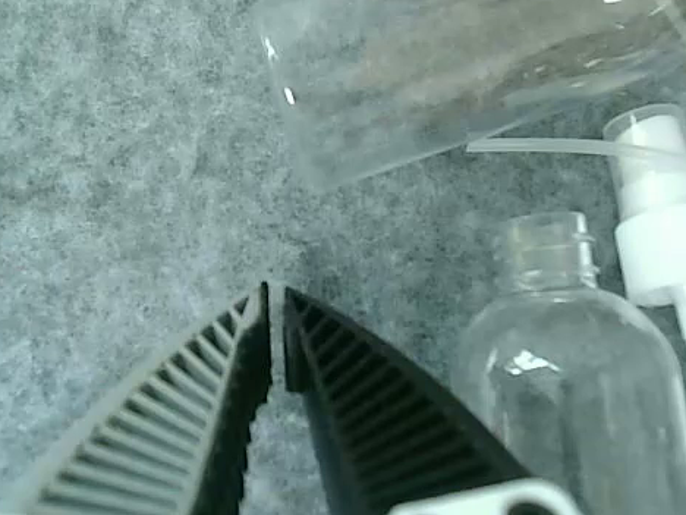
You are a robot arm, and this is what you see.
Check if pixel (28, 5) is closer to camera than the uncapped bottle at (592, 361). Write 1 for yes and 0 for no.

0

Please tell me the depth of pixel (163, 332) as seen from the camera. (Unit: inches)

The depth is 7.2 inches.

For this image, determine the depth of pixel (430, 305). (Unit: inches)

Pixel (430, 305) sits about 7.0 inches away.

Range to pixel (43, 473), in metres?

Depth: 0.090 metres.

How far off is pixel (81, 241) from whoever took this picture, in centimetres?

Depth: 18.9 centimetres.

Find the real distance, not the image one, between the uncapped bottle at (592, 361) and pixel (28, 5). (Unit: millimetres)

Around 188 millimetres, point to point.

